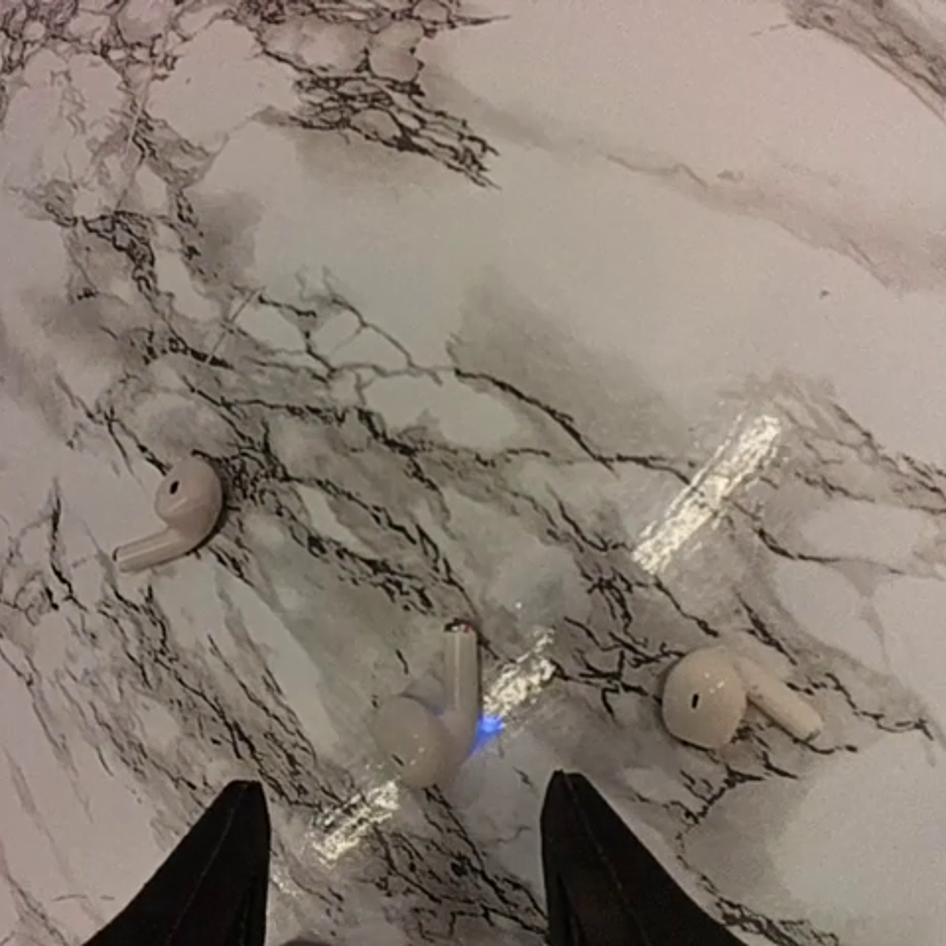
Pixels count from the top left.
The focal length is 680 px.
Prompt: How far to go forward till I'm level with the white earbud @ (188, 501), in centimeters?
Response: 5.9

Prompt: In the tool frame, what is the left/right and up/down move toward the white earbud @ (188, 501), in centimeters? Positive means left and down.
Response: +4.5, -2.1

